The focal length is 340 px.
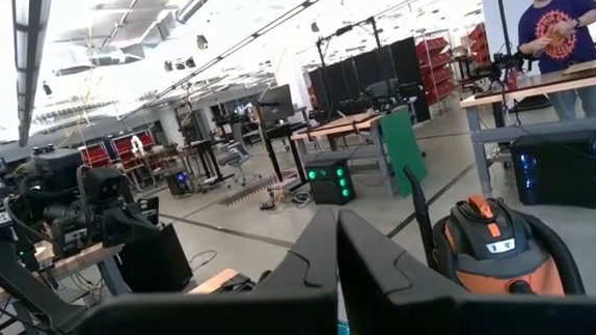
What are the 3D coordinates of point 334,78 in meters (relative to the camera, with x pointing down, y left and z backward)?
(-1.162, -0.479, -4.419)

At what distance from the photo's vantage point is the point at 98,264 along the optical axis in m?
1.78

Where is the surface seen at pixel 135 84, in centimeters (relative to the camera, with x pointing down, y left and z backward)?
(-125.5, 245.8, -511.1)

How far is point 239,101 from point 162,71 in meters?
1.24

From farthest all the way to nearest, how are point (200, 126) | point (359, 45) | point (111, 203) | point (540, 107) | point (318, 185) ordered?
point (200, 126), point (359, 45), point (318, 185), point (540, 107), point (111, 203)

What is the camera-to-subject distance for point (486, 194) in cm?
295.6

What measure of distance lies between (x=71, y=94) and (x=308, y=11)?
354.2 cm

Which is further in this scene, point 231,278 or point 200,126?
point 200,126

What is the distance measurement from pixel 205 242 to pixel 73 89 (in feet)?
9.96

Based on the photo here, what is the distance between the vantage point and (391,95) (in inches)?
148.02

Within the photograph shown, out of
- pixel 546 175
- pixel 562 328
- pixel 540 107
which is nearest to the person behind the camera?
pixel 562 328

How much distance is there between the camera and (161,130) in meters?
5.46

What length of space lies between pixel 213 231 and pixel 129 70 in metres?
2.91

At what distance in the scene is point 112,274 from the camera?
182.7 centimetres

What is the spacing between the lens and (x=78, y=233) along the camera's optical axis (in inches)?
18.32

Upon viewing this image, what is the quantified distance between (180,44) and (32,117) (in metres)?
2.24

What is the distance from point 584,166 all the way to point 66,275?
122.67 inches

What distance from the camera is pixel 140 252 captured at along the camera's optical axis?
2.74m

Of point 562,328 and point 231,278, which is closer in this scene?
point 562,328

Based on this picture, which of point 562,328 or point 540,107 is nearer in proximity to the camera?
point 562,328

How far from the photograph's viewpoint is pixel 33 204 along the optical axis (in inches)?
21.29

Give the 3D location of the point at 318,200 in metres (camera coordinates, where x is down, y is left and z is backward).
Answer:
(0.382, -0.232, -3.895)

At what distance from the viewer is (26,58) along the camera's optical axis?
10.856 feet
